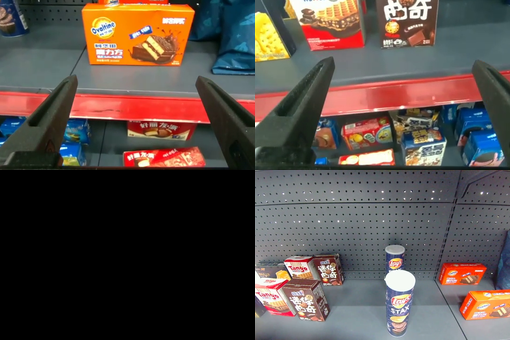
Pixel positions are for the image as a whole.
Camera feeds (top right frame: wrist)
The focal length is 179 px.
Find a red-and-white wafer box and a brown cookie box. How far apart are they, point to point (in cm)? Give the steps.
Red-and-white wafer box: at (327, 8), depth ~ 26.6 cm
Brown cookie box: at (409, 8), depth ~ 26.1 cm
Difference across the image ~ 12.2 cm
Depth difference = 26.6 - 26.1 = 0.5 cm
Straight-line distance = sqrt(difference across the image**2 + depth difference**2) = sqrt(12.2**2 + 0.5**2) = 12.2 cm
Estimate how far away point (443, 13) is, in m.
0.410
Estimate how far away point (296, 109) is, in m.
0.084
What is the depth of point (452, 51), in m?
0.290
